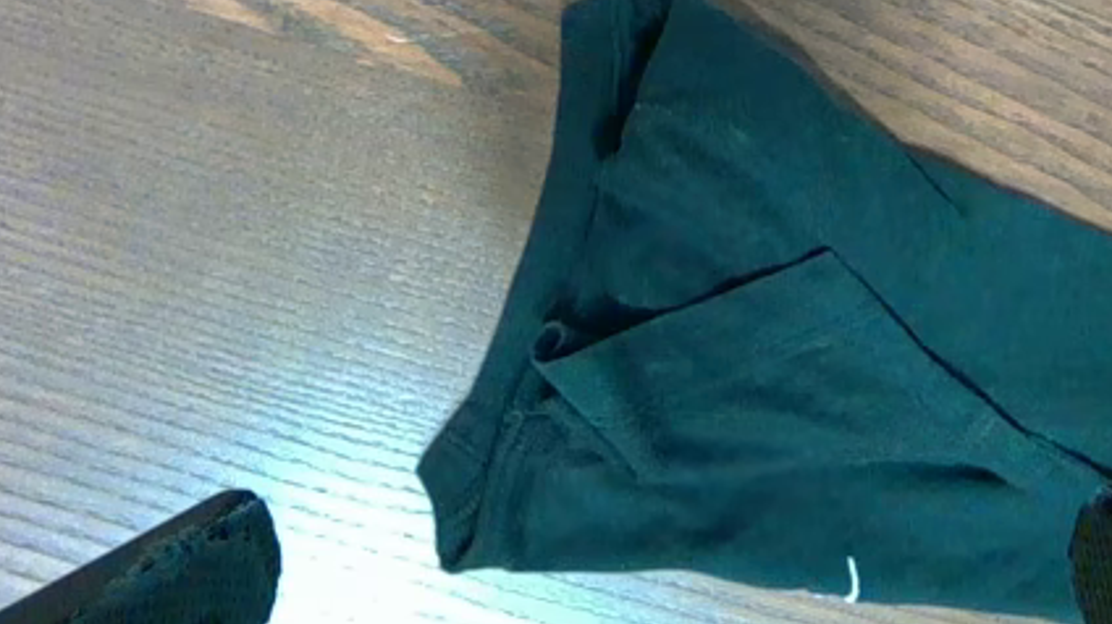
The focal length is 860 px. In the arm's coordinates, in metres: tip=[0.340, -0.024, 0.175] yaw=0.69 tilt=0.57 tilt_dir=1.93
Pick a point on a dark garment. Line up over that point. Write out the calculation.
Dark garment: pixel (837, 360)
Spot straight below the gripper: (557, 382)
Gap right in the picture ≈ 0.096 m
Gap up in the picture ≈ 0.006 m
Picture right, in the arm's axes = (cos(yaw), sin(yaw)) = (cos(0.69), sin(0.69)) = (0.771, 0.637)
Picture up, in the arm's axes = (-sin(yaw), cos(yaw)) = (-0.637, 0.771)
Move = gap right × picture right + gap up × picture up = 0.096 × (0.771, 0.637) + 0.006 × (-0.637, 0.771) = (0.070, 0.066) m
New position = tip + move = (0.340, -0.024) + (0.070, 0.066) = (0.410, 0.042) m
Distance to move = √(0.070² + 0.066²) = 0.096 m
Lined up already (within 0.02 m)? 0.096 ≥ 0.02, so no
